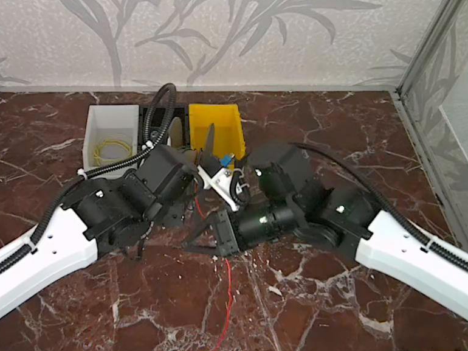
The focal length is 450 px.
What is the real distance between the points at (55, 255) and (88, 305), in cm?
45.3
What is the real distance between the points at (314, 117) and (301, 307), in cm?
50.9
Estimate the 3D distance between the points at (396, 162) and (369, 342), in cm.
45.1
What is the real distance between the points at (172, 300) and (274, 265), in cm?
22.1
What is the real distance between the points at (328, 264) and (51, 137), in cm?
71.6
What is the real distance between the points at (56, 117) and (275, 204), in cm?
73.9
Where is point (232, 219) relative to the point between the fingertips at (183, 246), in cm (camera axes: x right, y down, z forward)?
6.7, -5.3, -5.8
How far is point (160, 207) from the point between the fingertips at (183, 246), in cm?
14.1
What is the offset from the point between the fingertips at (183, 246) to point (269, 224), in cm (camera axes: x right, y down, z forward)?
11.5, -4.9, -7.4
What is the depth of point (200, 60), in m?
1.22
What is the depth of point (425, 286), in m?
0.50
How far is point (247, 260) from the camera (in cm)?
92.8
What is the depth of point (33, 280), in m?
0.47
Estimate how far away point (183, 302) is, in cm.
87.5
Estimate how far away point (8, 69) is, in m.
1.23
